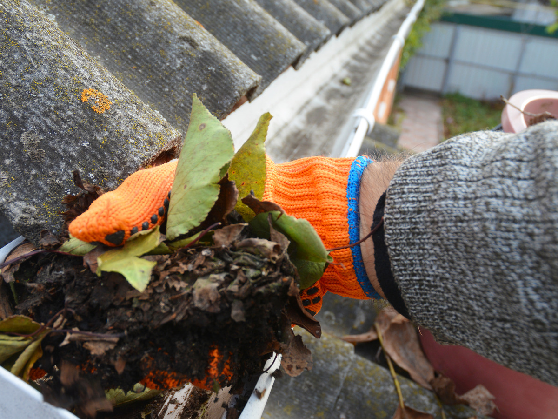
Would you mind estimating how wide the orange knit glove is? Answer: 10.7 cm
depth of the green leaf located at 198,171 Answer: 29.0 cm
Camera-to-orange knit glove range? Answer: 36.9 cm
